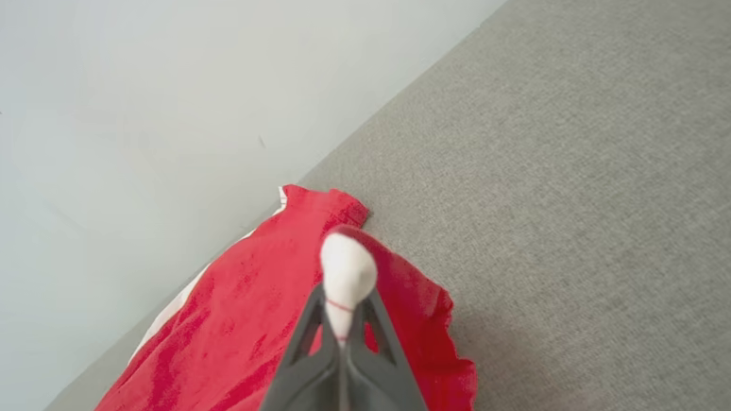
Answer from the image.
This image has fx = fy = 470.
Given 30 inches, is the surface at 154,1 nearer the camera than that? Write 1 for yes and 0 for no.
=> 1
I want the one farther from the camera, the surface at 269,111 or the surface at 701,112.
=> Of the surface at 269,111 and the surface at 701,112, the more distant from the viewpoint is the surface at 269,111.
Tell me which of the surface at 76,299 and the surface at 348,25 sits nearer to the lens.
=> In this photo, of the surface at 76,299 and the surface at 348,25, the one closer to the camera is the surface at 348,25.
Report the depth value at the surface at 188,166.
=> The z-distance from the camera to the surface at 188,166 is 24.0 inches.
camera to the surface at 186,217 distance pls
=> From the lens, the surface at 186,217 is about 25.3 inches away.
